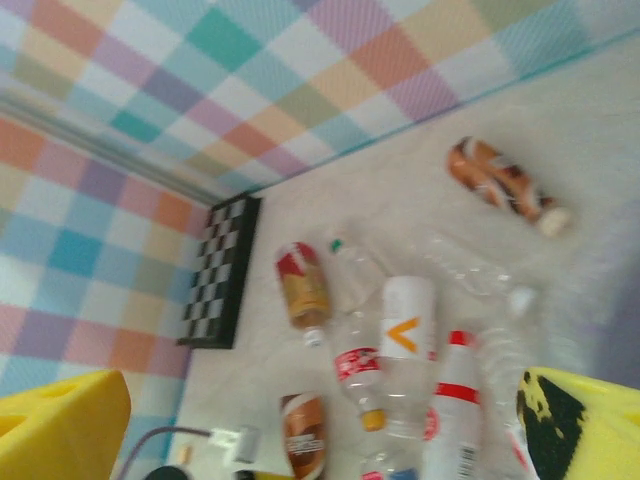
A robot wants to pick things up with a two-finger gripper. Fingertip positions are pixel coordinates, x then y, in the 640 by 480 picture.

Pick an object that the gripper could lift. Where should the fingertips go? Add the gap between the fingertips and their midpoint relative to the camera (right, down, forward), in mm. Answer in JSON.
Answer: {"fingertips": [[515, 278], [529, 326]], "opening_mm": 57, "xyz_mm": [231, 68, 436]}

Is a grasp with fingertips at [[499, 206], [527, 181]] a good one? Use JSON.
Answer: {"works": false, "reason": "slips"}

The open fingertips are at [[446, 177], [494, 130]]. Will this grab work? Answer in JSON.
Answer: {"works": false, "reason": "slips"}

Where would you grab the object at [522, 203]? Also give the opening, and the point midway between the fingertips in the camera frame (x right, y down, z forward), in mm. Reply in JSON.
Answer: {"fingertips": [[484, 212], [531, 164]], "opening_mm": 76, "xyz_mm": [231, -63, 470]}

